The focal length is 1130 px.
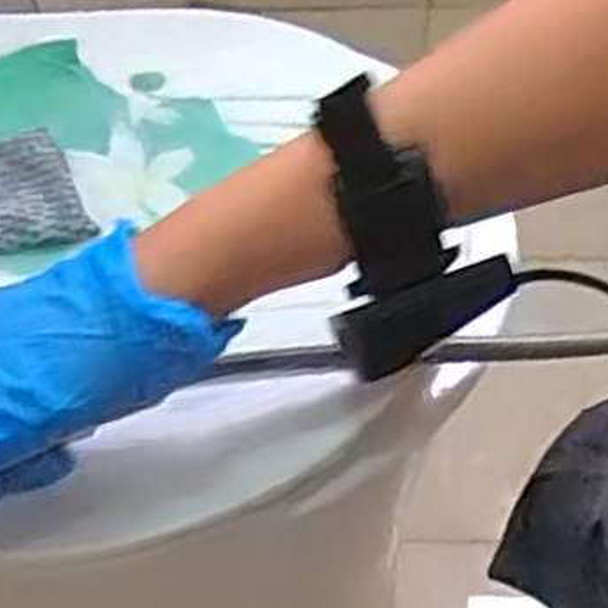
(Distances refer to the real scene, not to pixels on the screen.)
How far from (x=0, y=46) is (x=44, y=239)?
185mm

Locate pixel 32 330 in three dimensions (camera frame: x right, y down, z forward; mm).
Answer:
(-91, 9, 390)

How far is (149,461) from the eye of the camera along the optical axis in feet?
1.549

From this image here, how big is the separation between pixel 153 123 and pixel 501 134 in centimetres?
27.9

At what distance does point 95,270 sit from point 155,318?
29mm

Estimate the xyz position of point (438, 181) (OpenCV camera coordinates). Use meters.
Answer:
(0.048, -0.044, 0.402)

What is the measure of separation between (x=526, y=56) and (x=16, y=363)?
20.2 cm

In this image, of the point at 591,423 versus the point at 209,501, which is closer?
the point at 209,501

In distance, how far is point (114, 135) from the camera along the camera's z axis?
618 mm

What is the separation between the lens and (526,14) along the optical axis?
0.383 m

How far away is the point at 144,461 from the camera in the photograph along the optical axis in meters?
0.472

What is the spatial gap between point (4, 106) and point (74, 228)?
113mm

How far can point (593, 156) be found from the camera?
1.326 feet

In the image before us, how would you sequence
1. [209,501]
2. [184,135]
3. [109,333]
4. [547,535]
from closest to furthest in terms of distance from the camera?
[109,333] → [209,501] → [547,535] → [184,135]

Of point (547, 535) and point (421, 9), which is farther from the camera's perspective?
point (421, 9)

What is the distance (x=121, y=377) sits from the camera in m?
0.390

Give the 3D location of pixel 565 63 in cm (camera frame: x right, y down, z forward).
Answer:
(9.0, -8.3, 38.5)

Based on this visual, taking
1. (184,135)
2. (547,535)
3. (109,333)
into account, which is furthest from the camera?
(184,135)

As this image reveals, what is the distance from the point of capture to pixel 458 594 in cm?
85.1

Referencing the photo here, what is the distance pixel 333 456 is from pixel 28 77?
31.5cm

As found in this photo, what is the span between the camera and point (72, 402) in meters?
0.385

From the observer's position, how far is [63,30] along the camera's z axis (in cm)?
68.9

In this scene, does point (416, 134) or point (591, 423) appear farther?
point (591, 423)
